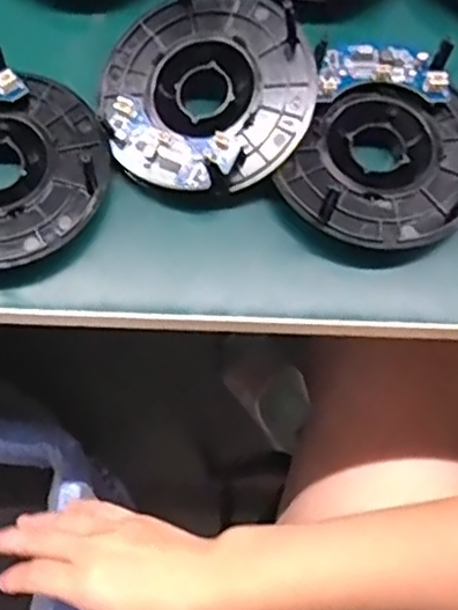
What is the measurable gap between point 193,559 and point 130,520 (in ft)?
0.18

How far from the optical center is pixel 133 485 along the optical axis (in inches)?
40.51

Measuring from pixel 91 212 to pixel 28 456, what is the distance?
21.4cm

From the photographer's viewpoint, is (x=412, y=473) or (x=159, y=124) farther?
(x=412, y=473)

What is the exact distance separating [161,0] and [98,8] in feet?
0.11

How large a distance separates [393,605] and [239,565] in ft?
0.25

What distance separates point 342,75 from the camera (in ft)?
1.13

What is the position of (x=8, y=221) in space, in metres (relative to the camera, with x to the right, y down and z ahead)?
(-0.099, -0.037, 0.311)

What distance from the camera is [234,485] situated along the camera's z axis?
908 millimetres

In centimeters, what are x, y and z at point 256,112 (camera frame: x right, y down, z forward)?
(1.2, -8.9, 33.4)

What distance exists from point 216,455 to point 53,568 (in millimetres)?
682

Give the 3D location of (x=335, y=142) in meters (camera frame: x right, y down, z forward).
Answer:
(0.049, -0.075, 0.340)

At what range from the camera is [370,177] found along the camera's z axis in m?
0.34

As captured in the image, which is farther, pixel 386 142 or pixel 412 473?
pixel 412 473

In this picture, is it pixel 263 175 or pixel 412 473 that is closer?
pixel 263 175

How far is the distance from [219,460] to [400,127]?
77.2 centimetres

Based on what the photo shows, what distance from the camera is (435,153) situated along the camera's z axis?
0.34m

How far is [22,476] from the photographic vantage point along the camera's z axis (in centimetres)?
49.2

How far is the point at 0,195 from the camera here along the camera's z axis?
320 millimetres

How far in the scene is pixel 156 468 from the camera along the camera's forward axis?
1.04 metres

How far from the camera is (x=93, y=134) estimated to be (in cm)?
32.9
